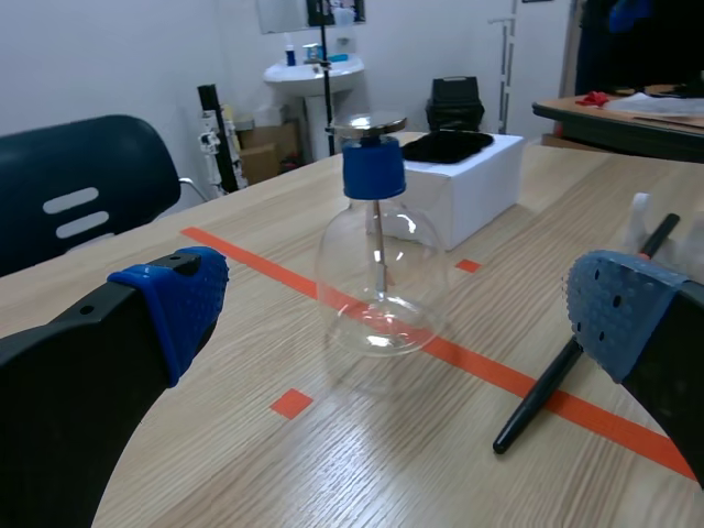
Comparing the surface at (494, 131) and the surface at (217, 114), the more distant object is the surface at (494, 131).
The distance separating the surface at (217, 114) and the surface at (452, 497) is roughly 192.6 cm.
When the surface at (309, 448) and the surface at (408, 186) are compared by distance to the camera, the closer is the surface at (309, 448).
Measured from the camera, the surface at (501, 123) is 248.6 cm away.
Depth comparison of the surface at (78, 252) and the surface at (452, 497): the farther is the surface at (78, 252).
